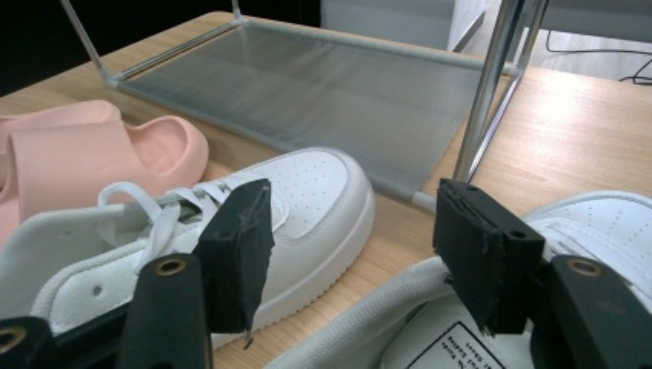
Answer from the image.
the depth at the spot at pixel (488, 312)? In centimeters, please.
7.4

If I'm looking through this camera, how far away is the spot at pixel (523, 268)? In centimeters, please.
6.9

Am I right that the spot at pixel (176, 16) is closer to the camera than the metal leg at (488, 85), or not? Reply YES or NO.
NO

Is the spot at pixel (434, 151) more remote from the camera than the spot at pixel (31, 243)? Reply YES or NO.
YES

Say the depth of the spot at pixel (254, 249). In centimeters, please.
7.9

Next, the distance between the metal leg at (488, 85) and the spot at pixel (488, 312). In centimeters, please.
14.4

